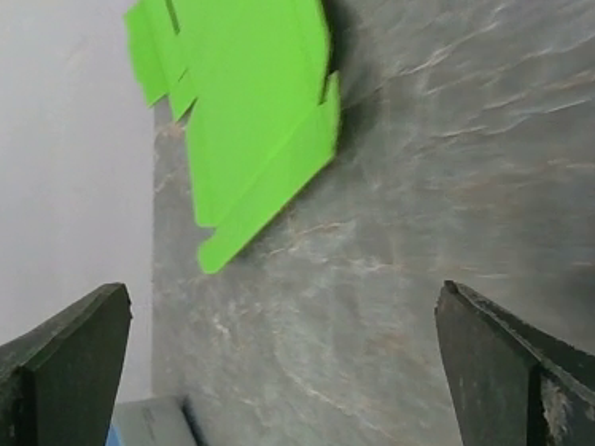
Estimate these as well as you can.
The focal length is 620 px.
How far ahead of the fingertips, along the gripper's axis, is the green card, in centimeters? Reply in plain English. The green card: 18.9 centimeters.
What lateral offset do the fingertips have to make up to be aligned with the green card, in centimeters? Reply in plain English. It comes to 2.6 centimeters to the left.
